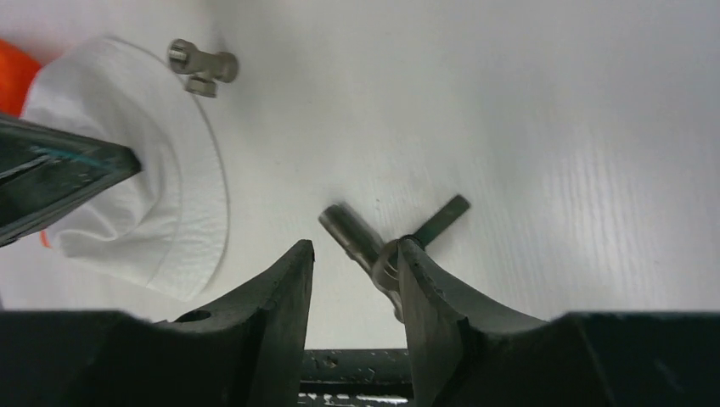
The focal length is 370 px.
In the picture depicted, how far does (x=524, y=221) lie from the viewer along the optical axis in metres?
0.24

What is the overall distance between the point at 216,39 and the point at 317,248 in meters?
0.21

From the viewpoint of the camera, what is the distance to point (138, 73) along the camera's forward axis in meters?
0.36

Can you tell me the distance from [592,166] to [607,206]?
1.01 inches

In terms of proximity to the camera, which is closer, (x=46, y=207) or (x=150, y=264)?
(x=46, y=207)

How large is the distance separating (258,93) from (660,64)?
10.93 inches

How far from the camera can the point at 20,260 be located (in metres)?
0.56

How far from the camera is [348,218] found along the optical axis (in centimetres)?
28.8

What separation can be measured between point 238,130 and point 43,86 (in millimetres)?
192

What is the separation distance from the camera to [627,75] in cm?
20.5

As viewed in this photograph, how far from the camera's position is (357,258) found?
27.9 centimetres

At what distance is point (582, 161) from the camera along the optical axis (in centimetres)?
22.1

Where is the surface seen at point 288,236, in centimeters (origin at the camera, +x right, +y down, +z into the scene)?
(-6.2, 2.8, 32.7)

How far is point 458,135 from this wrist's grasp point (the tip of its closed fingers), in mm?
138

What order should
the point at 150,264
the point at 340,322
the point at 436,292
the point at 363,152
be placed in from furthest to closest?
the point at 150,264 → the point at 340,322 → the point at 363,152 → the point at 436,292

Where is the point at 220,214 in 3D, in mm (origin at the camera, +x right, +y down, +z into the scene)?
(-133, 9, 355)

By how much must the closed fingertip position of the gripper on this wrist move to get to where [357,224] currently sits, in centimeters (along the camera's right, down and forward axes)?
(0.1, -0.1, 14.1)

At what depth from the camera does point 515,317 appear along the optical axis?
0.07 m

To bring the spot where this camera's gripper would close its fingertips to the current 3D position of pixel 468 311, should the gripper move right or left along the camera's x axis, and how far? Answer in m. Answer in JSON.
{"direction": "right", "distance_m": 0.025}

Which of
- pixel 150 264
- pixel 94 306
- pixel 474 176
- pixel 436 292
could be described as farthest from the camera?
pixel 94 306

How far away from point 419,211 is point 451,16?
0.13 meters

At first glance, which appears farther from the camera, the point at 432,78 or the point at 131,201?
the point at 131,201

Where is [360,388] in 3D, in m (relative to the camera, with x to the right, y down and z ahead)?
(0.002, 0.164, 0.325)

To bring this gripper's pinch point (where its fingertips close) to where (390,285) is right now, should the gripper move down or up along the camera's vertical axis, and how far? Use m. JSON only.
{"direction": "down", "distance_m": 0.041}

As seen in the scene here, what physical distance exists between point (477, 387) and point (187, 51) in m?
0.30

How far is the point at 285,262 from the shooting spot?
0.11 metres

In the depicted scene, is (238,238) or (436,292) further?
(238,238)
